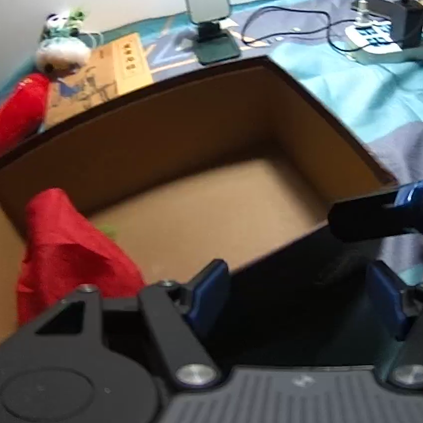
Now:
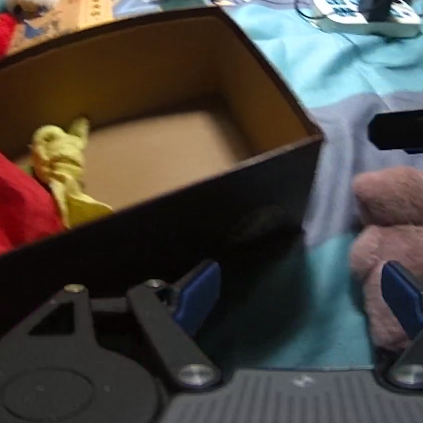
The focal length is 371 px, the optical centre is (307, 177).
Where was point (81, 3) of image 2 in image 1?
[113, 57]
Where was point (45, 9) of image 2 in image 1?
[78, 66]
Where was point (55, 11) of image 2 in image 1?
[88, 66]
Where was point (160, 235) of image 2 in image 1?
[255, 293]
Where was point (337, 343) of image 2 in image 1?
hidden
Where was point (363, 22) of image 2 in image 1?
[397, 50]
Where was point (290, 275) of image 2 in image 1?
[371, 310]
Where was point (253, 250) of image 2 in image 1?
[334, 291]
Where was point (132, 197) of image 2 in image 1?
[206, 251]
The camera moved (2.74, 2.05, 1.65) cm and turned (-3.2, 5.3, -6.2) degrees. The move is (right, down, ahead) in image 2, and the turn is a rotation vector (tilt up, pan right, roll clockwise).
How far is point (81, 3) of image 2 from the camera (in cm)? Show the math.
In image 1: (113, 57)
Lens distortion: too large to triangulate
Depth by eye: about 48.7 cm
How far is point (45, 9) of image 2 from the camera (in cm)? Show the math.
In image 1: (78, 66)
Lens distortion: too large to triangulate
Depth by eye: about 45.9 cm
